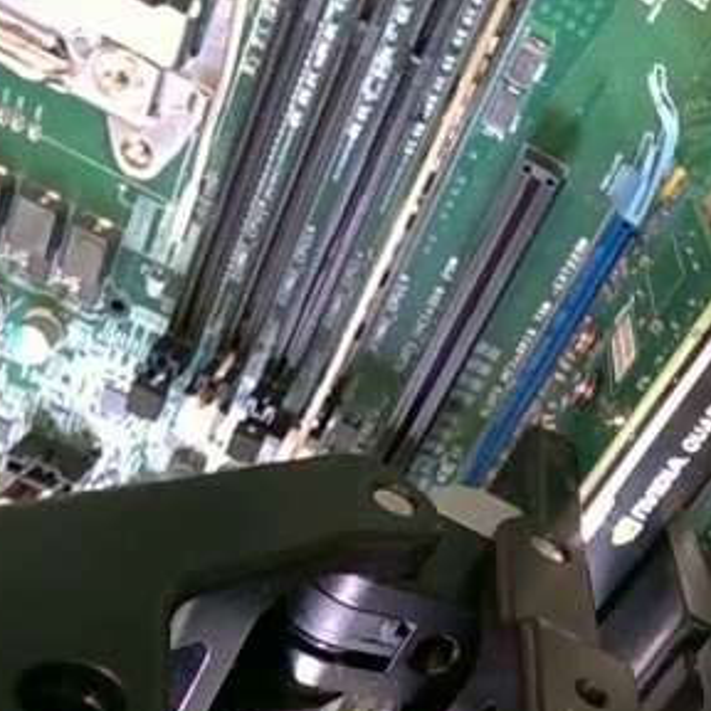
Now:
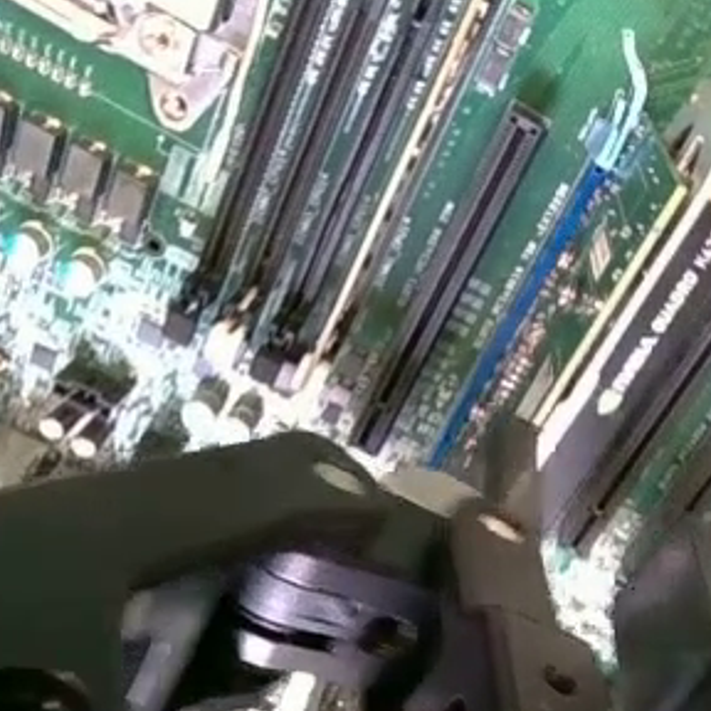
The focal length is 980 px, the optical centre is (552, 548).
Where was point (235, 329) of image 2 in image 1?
[210, 402]
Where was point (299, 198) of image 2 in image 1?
[282, 254]
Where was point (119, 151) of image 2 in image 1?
[76, 202]
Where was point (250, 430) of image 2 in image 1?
hidden
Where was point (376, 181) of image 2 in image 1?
[370, 235]
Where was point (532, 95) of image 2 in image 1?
[547, 138]
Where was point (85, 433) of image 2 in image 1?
hidden
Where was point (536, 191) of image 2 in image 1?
[552, 245]
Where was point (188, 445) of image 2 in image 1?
hidden
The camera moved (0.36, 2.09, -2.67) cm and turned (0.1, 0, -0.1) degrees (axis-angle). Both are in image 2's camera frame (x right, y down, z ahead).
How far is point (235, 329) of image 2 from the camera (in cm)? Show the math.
Same point in image 1: (210, 402)
Lens distortion: small
Corrected for the turn = (210, 402) rotated by (-0.1, 0, 0.1) degrees = (210, 403)
Parallax in y = 403 - 329 = 74 px
Pixels from centre = 403 - 548 = -145 px
Depth = (focal length × move down - pixels from centre × move ahead) / parallax = (980 × 2.09 - (-145) × (-2.67)) / 74 = (2048.2 - 387.15) / 74 = 1661.05 / 74 = 22.4 cm
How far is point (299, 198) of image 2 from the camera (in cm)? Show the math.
Same point in image 1: (282, 254)
Lens distortion: small
Corrected for the turn = (282, 254) rotated by (-0.1, 0, 0.1) degrees = (283, 255)
Parallax in y = 255 - 198 = 57 px
Pixels from centre = 255 - 548 = -293 px
Depth = (focal length × move down - pixels from centre × move ahead) / parallax = (980 × 2.09 - (-293) × (-2.67)) / 57 = (2048.2 - 782.31) / 57 = 1265.89 / 57 = 22.2 cm
